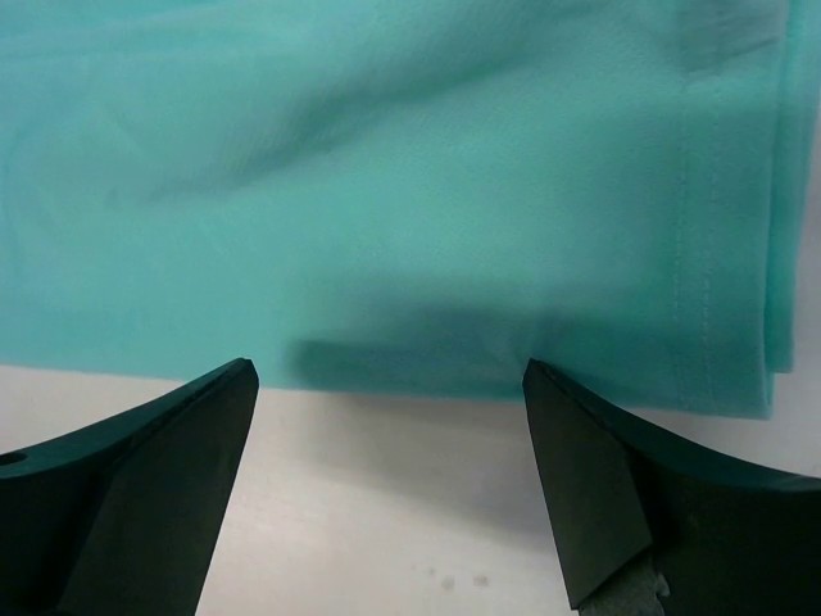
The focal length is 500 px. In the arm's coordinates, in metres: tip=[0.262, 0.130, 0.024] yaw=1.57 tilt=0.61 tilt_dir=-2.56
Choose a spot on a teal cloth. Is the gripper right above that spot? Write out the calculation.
Teal cloth: at (357, 195)
Where the gripper would land: (408, 350)
Error right in the picture ~ -0.016 m
Error up in the picture ~ 0.048 m
Picture right, in the arm's axes = (cos(yaw), sin(yaw)) = (cos(1.57), sin(1.57)) = (0.001, 1.000)
Picture up, in the arm's axes = (-sin(yaw), cos(yaw)) = (-1.000, 0.001)
Move = error right * picture right + error up * picture up = -0.016 * (0.001, 1.000) + 0.048 * (-1.000, 0.001) = (-0.048, -0.016) m
Goal = tip + move = (0.262, 0.130) + (-0.048, -0.016) = (0.214, 0.114) m
Distance to move = sqrt((-0.048)**2 + (-0.016)**2) = 0.051 m
Lined up (within 0.02 m)? 0.051 >= 0.02, so no
